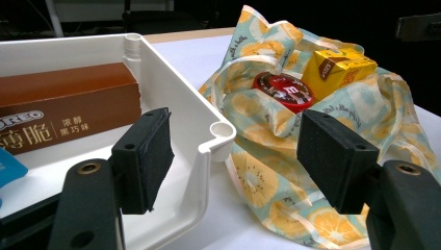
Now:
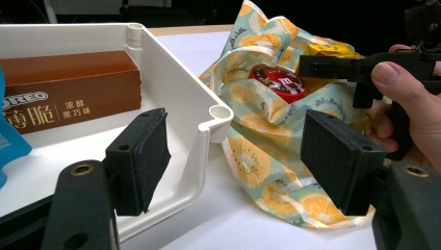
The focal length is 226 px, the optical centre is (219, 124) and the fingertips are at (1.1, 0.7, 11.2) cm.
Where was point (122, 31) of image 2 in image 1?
[120, 43]
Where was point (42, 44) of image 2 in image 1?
[37, 60]
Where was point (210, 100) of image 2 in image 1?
[211, 116]
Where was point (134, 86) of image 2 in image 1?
[134, 100]
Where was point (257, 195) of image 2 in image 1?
[263, 215]
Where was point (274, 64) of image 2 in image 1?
[278, 71]
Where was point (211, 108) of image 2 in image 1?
[212, 126]
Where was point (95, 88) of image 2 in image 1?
[92, 103]
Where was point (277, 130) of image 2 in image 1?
[283, 143]
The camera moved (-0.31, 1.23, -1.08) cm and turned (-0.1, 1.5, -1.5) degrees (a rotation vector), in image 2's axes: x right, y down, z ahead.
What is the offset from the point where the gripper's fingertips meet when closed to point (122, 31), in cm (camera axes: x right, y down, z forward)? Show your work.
In image 1: (120, 43)
Lens distortion: small
With the camera's turn undone = (120, 43) rotated by (0.1, -1.5, 1.5) degrees = (115, 39)
Disparity in y = 39 - 31 = 8 px, too small to triangulate
Estimated depth ~ 26.2 cm
Right of the camera ~ -11.4 cm
Down from the camera ~ -10.8 cm
Offset = (right, down, depth) - fingertips = (-11.4, -10.8, 26.2) - (1.1, 0.7, 11.2) = (-12.5, -11.5, 15.0) cm
Is that point where the fingertips would close? no
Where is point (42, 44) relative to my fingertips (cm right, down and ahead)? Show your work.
In image 1: (37, 60)
Lens distortion: small
With the camera's turn undone = (37, 60) rotated by (0.1, -1.5, 1.5) degrees = (29, 53)
Disparity in x = 29 - 42 = -13 px
Pixels from centre = 29 - 219 = -190 px
Depth = (focal length * move right - pixels from centre * move ahead) / disparity = (226 * (-0.31) - (-190) * (-1.08)) / (-13) = (-70.06 - 205.2) / (-13) = -275.26 / (-13) = 21.2 cm
Right of the camera ~ -16.8 cm
Down from the camera ~ -7.6 cm
Offset = (right, down, depth) - fingertips = (-16.8, -7.6, 21.2) - (1.1, 0.7, 11.2) = (-17.9, -8.3, 10.0) cm
Is that point where the fingertips would close? no
